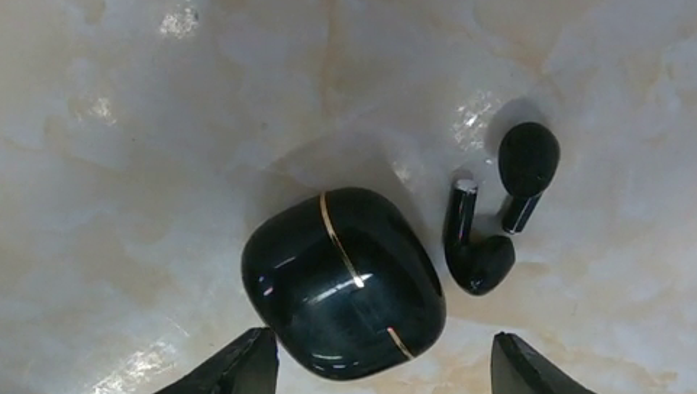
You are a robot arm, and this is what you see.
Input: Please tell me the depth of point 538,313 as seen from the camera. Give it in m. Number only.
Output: 0.186
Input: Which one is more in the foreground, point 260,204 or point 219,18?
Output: point 219,18
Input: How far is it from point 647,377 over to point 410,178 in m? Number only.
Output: 0.116
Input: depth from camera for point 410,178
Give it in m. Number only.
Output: 0.161
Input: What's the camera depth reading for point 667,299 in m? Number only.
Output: 0.186
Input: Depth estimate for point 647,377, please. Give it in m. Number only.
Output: 0.204
